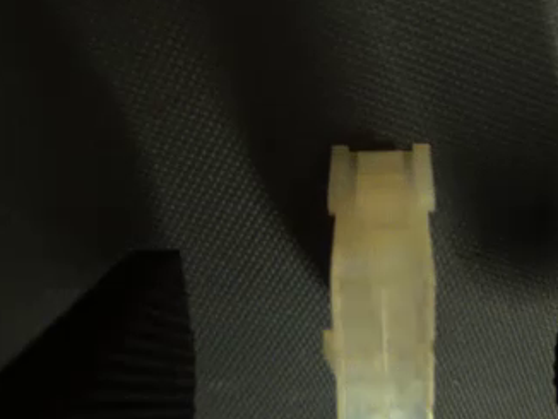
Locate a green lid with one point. not in this picture
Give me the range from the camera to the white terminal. 0.12 metres
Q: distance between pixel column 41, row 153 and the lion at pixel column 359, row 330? not in view
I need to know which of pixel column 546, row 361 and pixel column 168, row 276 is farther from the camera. pixel column 546, row 361
